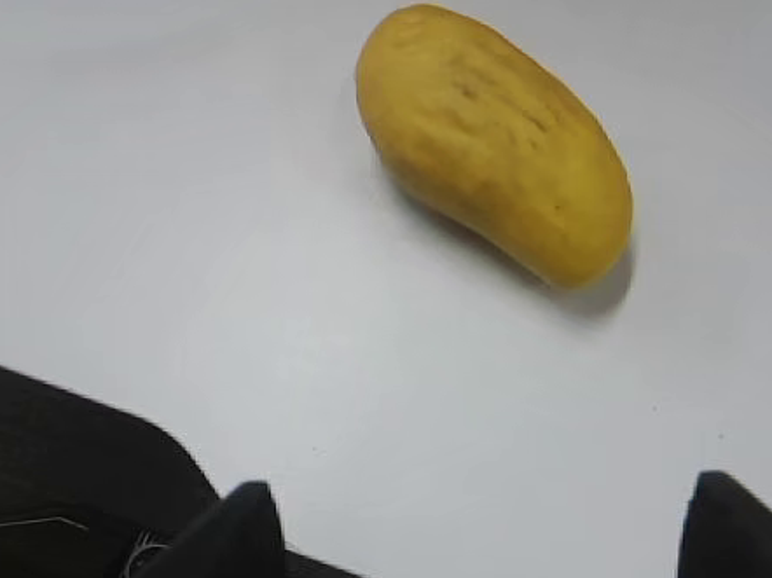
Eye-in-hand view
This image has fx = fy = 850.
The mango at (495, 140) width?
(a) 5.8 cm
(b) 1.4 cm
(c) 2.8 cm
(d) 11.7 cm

a

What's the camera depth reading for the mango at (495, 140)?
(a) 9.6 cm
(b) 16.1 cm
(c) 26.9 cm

c

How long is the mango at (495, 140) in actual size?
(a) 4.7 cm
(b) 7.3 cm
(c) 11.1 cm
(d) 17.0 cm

c

